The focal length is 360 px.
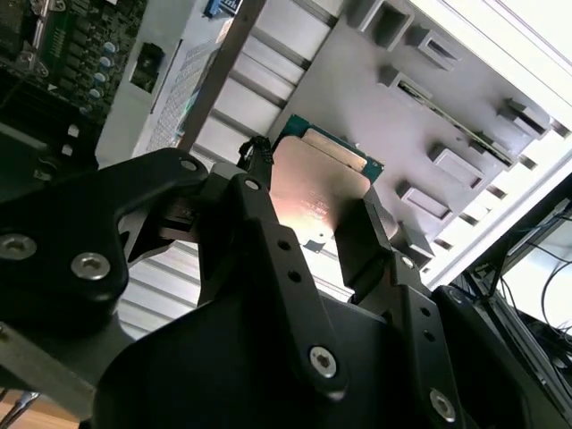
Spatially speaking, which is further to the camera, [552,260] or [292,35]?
[552,260]

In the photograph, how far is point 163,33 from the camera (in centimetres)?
14.2

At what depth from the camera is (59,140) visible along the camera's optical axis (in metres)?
0.319

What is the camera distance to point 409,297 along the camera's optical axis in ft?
0.325

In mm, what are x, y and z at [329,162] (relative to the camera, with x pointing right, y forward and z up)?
(18, 146, 20)

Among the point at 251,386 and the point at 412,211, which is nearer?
the point at 251,386

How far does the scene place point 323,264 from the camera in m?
0.420

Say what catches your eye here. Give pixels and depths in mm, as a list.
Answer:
- cpu (317, 188): 152 mm

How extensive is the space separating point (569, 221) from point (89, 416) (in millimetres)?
1536

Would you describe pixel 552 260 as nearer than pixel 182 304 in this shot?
No

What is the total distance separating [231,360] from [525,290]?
166.3 cm

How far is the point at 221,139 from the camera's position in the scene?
0.341 meters

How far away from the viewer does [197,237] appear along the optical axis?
11.3 cm

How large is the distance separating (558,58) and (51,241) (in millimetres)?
392

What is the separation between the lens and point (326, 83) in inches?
12.18

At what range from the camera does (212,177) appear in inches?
4.66

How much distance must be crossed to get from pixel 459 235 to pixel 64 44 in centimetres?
42.5

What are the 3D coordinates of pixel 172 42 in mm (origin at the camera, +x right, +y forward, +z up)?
(-46, 144, 69)
